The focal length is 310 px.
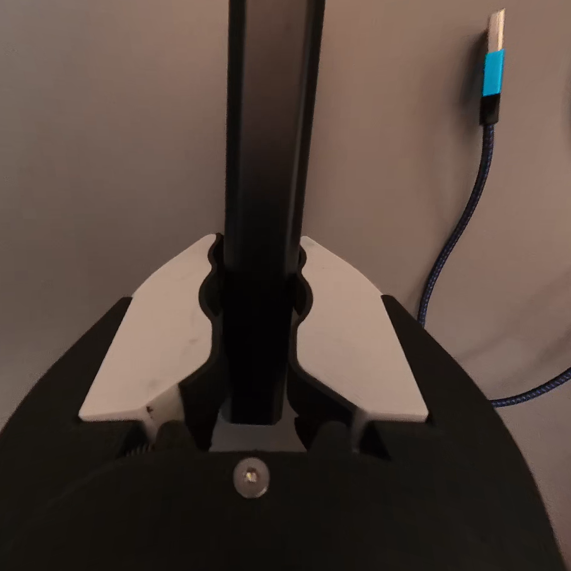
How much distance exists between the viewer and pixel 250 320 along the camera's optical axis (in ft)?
0.337

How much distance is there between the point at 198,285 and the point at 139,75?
0.091m

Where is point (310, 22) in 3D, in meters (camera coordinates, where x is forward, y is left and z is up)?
(0.070, -0.006, 0.063)

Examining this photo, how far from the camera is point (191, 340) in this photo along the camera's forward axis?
3.10 inches

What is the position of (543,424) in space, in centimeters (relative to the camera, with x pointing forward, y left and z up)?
(20.3, -15.0, -8.0)

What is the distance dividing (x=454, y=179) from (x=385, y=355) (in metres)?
0.102

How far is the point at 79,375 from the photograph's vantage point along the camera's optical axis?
6.9 cm

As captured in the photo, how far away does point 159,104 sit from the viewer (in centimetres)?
11.8

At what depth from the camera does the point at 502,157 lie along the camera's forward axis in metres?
0.138

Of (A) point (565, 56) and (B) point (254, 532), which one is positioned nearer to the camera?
(B) point (254, 532)

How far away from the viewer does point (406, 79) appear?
0.402 feet

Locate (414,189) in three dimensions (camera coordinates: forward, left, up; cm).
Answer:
(14.1, -5.7, 4.4)

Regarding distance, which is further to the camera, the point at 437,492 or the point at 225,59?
the point at 225,59

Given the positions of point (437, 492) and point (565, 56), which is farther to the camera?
point (565, 56)

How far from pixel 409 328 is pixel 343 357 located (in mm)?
22

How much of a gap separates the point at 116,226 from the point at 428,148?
5.64 inches

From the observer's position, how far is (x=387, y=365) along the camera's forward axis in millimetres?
76

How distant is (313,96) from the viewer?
0.262ft

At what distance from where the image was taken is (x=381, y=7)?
112 millimetres

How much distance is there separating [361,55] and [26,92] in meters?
0.135

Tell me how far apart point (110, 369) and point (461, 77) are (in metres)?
0.160
